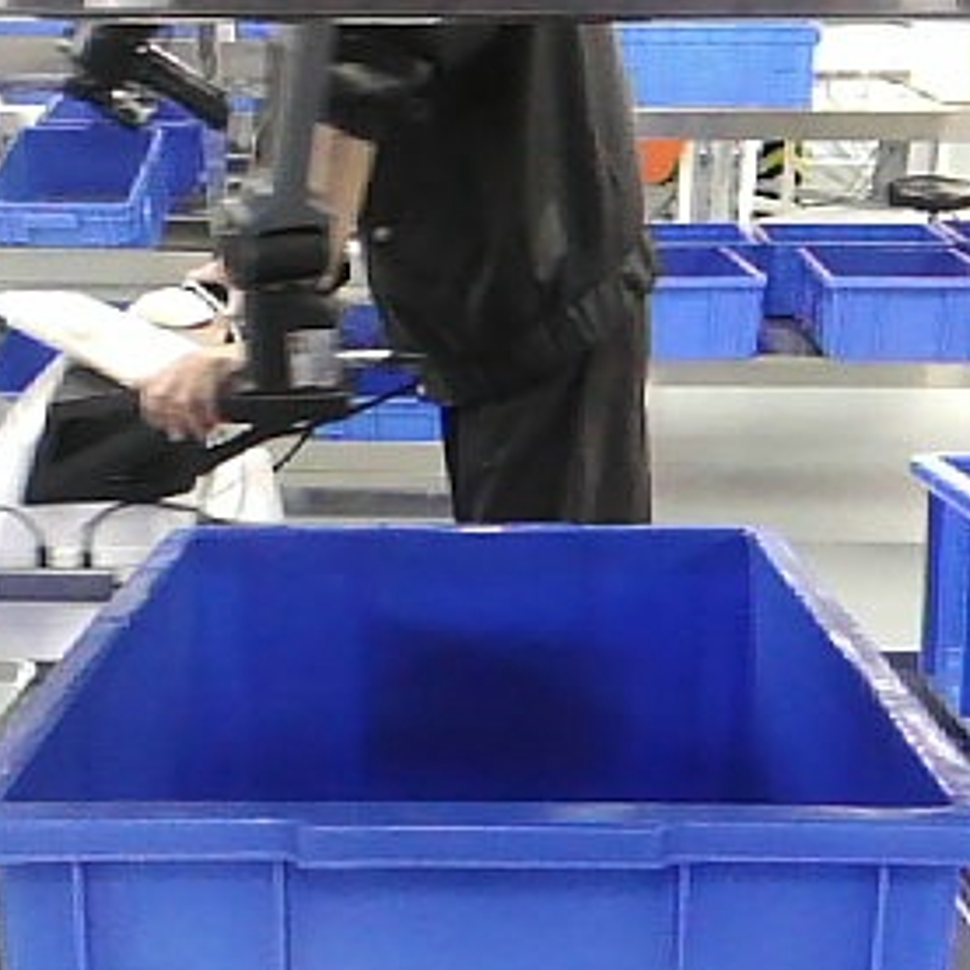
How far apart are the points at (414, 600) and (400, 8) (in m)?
0.369
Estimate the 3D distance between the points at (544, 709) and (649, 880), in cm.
45.2
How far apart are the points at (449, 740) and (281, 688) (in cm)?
10.5
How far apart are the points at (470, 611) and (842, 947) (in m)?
0.472
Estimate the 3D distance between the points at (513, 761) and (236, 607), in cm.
18.8
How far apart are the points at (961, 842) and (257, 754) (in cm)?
55.6
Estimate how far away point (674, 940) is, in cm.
59.0
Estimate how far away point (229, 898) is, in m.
0.585
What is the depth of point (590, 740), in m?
1.034
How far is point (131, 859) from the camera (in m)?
0.566
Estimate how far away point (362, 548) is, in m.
1.009
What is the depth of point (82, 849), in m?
0.561
